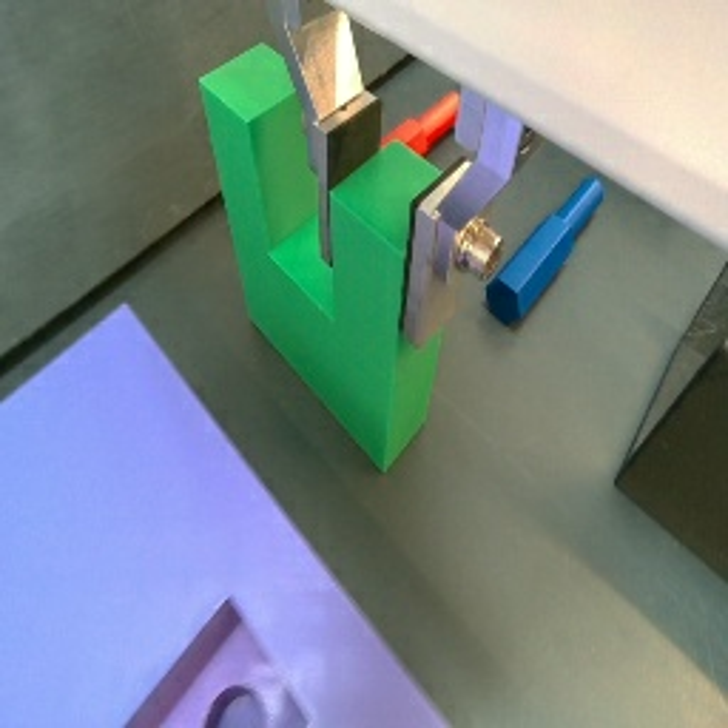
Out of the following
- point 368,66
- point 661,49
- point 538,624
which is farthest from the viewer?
point 368,66

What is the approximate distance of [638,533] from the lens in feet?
0.618

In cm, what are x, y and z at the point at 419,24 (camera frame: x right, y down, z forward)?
(1.1, -4.4, 7.5)

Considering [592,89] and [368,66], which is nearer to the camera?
[592,89]

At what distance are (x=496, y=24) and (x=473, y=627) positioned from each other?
15.8cm

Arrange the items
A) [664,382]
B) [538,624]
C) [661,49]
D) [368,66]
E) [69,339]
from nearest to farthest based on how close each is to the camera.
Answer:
1. [661,49]
2. [538,624]
3. [664,382]
4. [69,339]
5. [368,66]

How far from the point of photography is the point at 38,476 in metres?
0.143

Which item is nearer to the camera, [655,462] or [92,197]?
[655,462]

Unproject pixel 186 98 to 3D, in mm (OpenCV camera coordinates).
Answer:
(-102, -122, 268)

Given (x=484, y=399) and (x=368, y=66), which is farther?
(x=368, y=66)

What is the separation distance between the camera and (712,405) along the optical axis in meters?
0.149

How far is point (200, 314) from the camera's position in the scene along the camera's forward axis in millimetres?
245

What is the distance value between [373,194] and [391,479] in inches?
3.99

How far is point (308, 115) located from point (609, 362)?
18.4cm

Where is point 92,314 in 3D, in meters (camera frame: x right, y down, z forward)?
(-0.146, -0.022, 0.246)

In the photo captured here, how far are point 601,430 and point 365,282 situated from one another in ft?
0.455

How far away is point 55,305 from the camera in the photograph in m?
0.235

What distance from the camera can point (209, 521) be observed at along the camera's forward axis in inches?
5.35

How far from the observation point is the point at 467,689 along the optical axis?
16.3 cm

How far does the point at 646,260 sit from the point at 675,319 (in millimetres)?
35

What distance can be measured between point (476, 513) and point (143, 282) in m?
0.204

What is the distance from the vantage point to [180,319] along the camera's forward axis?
0.244 m

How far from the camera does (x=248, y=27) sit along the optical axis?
0.287 meters
